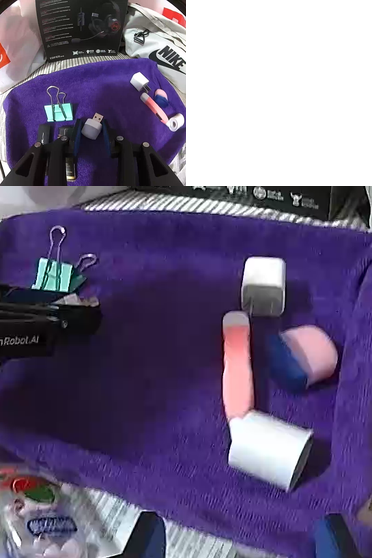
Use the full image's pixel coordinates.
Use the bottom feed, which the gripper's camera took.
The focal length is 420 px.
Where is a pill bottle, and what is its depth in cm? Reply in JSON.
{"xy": [42, 533], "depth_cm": 16.1}
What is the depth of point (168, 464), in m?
0.209
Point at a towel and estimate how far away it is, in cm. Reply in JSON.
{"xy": [164, 376], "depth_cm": 24.1}
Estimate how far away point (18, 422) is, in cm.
22.9
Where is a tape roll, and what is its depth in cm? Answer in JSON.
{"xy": [270, 448], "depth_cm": 18.1}
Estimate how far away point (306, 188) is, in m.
0.318
